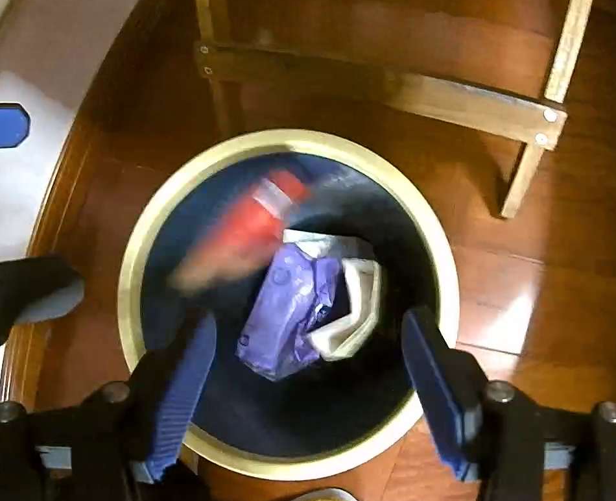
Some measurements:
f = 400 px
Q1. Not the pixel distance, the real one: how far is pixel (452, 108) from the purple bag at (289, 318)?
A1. 26.6 cm

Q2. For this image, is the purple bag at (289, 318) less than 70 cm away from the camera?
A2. Yes

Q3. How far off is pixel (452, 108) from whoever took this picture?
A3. 36.2 cm

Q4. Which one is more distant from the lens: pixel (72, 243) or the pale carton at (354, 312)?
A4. Pixel (72, 243)

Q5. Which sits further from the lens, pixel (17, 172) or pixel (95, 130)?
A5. Pixel (95, 130)

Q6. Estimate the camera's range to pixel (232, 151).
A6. 27.7 cm

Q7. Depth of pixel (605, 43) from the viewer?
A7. 46.1 cm

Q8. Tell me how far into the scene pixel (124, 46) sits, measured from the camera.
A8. 58.3 cm

